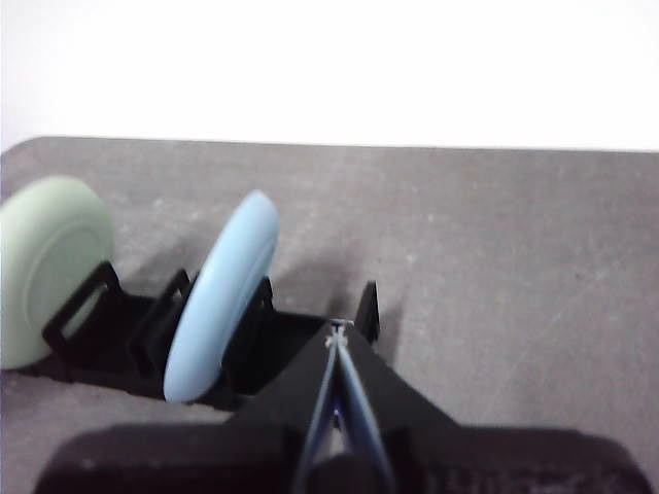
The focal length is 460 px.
Q: How far into the scene is pixel (563,280), counting from the camera? (Unit: centimeters)
A: 52.5
Q: Pixel (406,81) or the blue plate, farther from camera?
A: pixel (406,81)
